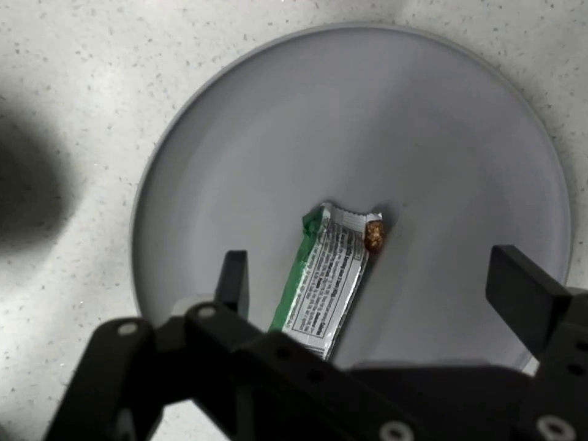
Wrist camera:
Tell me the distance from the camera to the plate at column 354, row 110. The depth is 262 millimetres.
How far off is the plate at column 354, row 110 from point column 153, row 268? Roughly 150 millimetres in a straight line.
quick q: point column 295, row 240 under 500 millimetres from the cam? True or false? true
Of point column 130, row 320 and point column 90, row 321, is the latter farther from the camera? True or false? true
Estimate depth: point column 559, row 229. The camera is 285 millimetres from point column 559, row 229.
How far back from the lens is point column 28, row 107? Roughly 244 millimetres.
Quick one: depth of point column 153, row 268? It's about 260 millimetres away.
